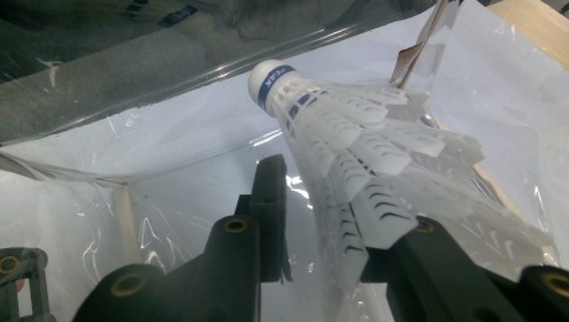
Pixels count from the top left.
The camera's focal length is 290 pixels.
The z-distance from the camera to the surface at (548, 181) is 0.213 metres.
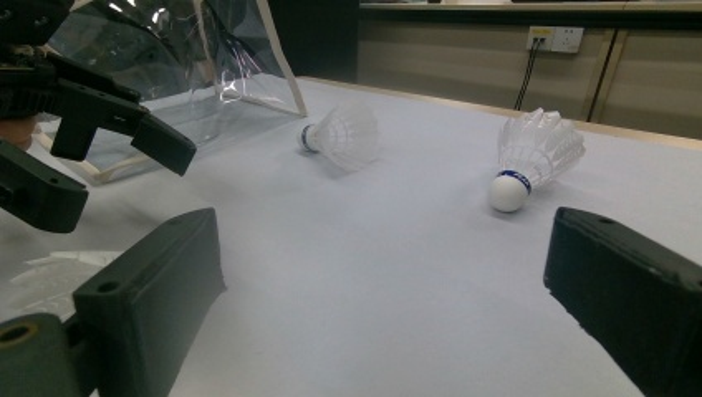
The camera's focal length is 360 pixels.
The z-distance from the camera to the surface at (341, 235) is 0.239 metres.
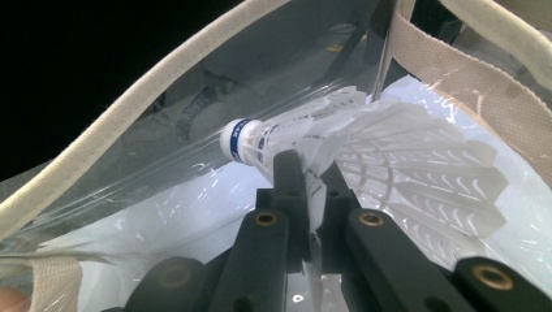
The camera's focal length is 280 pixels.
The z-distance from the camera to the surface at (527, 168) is 0.291 metres.
